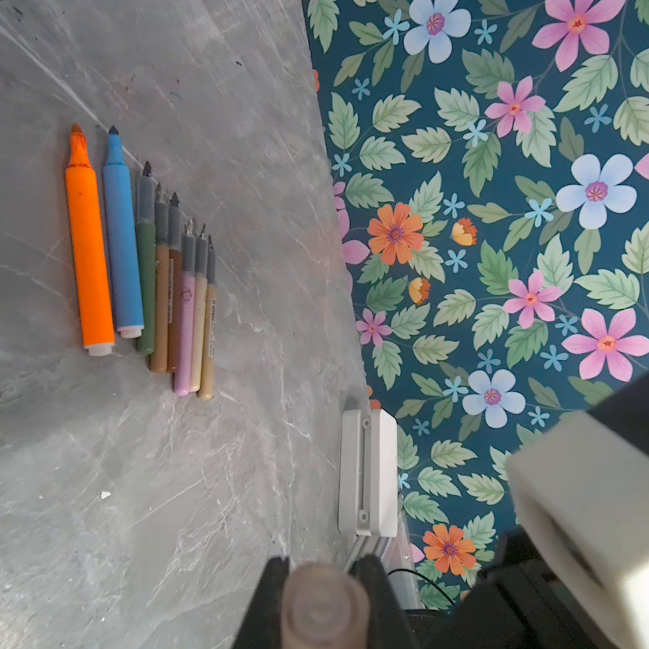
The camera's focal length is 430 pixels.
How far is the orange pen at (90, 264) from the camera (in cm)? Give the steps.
True size ≈ 12.3 cm
Edge pixels: (75, 124), (100, 355)
Apparent size = √((100 - 75)² + (355 - 124)²) = 232 px
Distance from the camera = focal length · true size / apparent size = 430 · 12.3 / 232 = 22.8 cm
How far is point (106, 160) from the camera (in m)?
0.268
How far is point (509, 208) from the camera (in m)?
0.601
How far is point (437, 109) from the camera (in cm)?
61.0
